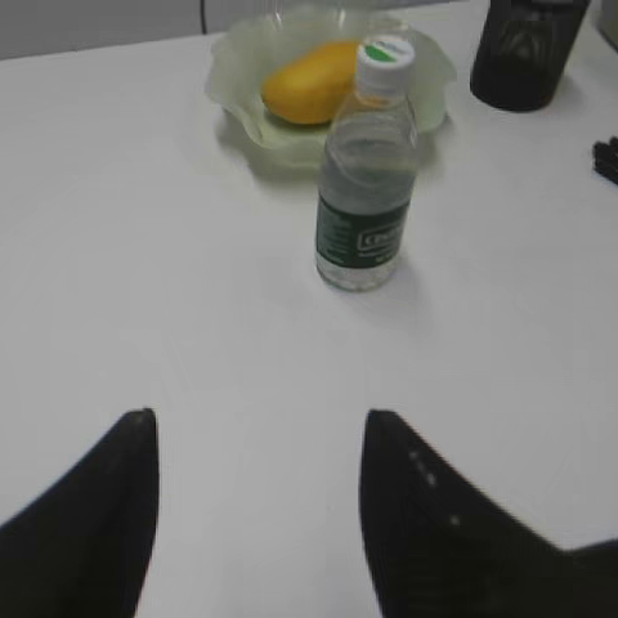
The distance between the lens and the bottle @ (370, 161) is 359 millimetres.
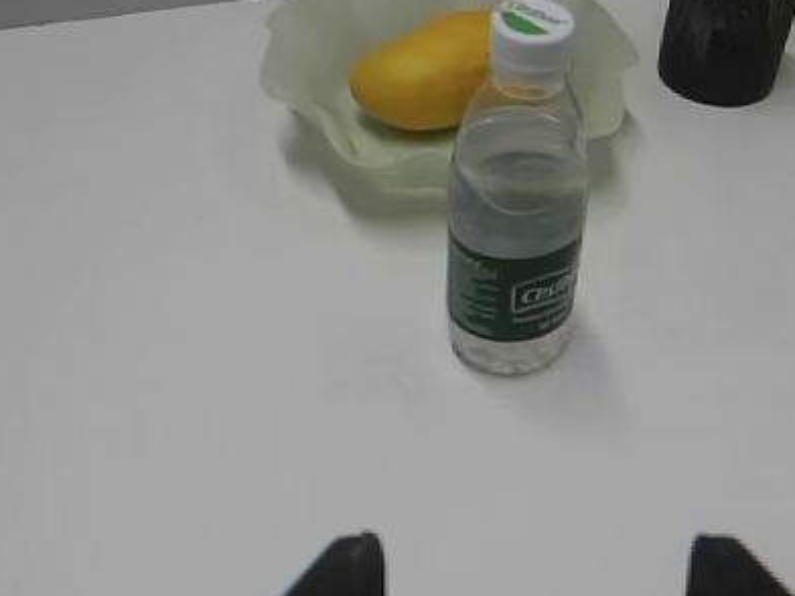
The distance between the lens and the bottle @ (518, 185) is 378 millimetres.
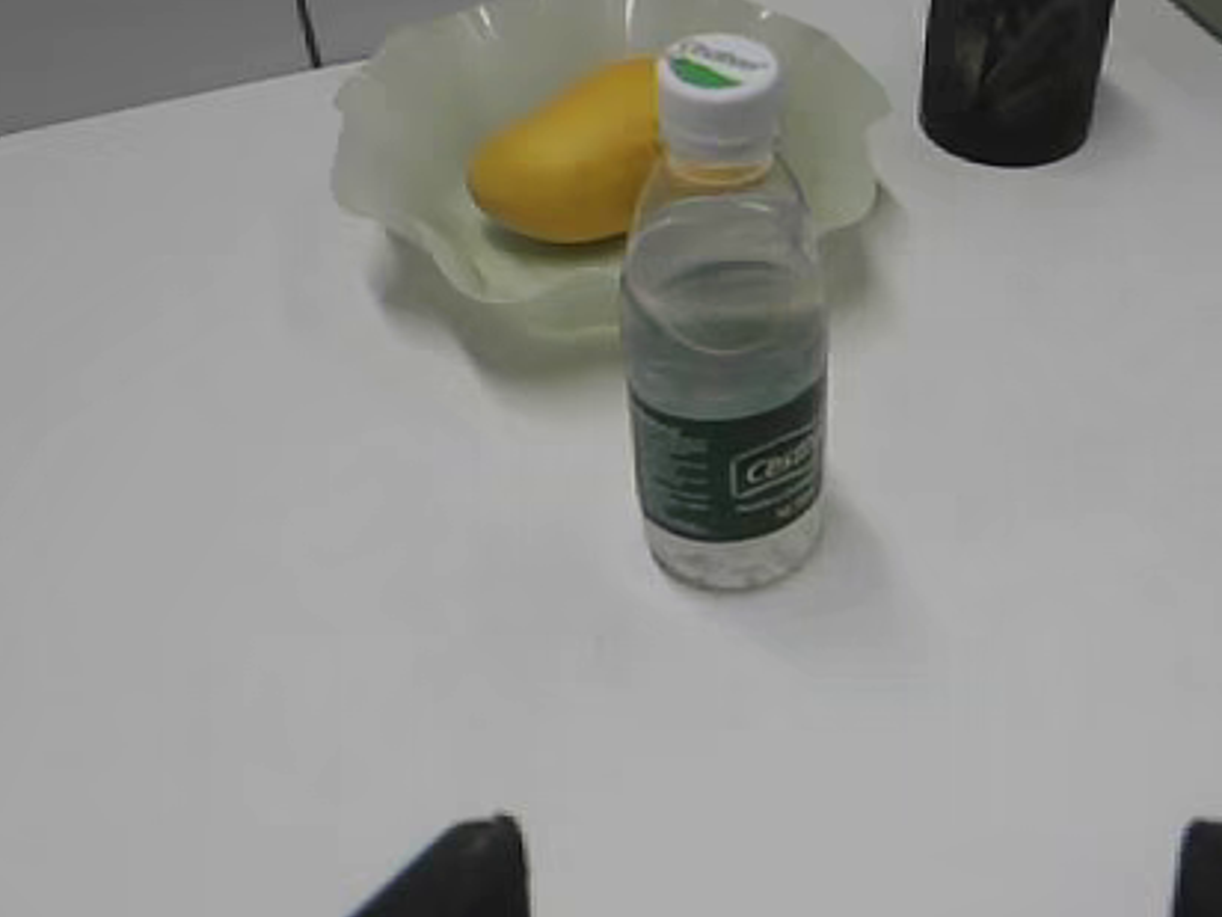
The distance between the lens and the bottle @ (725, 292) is 372 millimetres.
